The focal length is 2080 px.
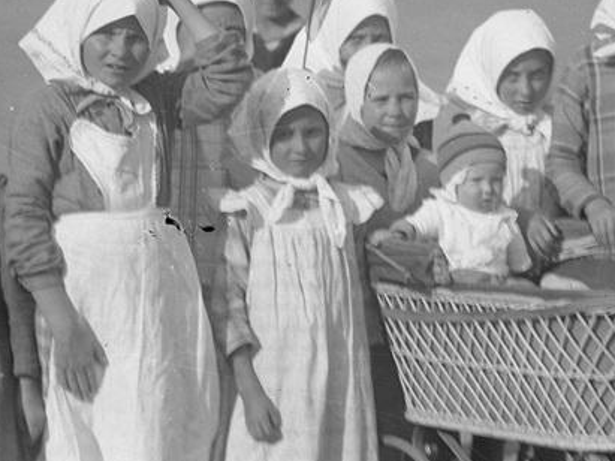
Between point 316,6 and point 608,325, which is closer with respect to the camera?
point 608,325

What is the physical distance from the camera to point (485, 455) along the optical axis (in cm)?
585

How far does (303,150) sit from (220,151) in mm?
339

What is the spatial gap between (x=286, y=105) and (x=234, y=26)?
1.05 m

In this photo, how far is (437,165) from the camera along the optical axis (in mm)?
5420

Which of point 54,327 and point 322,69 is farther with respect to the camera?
point 322,69

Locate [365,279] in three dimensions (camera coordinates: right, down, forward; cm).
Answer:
(15, 12, 518)

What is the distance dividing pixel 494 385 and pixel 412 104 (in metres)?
0.90

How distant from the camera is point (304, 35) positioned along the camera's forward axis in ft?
18.2

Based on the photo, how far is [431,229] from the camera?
527 cm

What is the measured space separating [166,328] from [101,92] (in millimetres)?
587

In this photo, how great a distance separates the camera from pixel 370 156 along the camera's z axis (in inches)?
214

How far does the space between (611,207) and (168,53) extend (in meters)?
1.19

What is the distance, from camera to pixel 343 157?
5434mm

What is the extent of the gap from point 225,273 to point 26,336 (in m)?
0.51

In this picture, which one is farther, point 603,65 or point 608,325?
point 603,65

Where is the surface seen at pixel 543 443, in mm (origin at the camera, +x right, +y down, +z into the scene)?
(546, 492, 4775)

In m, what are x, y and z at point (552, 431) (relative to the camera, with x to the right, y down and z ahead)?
(0.56, 0.46, 4.72)

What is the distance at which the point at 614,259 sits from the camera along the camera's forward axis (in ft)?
16.9

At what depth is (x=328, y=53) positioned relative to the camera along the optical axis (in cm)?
605

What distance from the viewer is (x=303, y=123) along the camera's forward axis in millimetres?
5052
